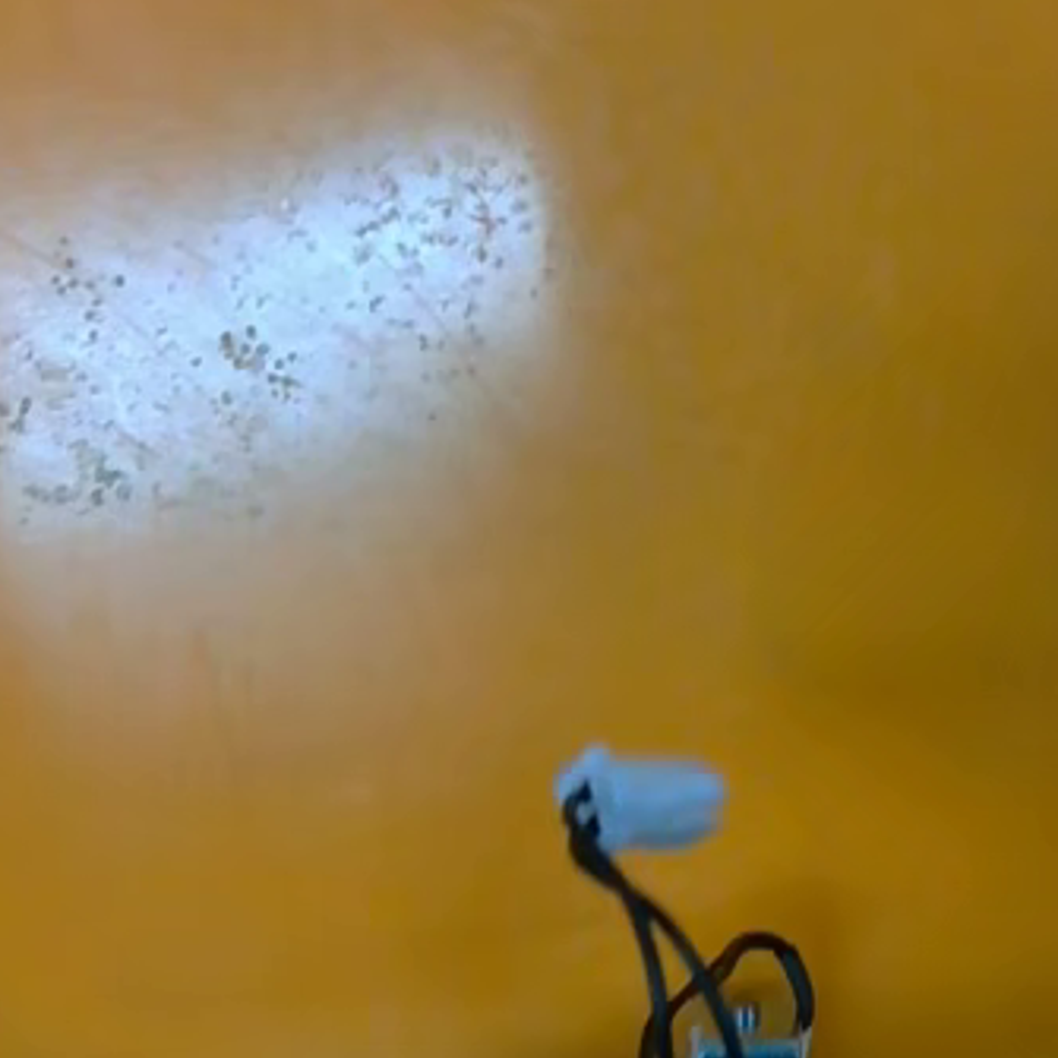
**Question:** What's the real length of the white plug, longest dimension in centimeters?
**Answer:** 1.5 cm

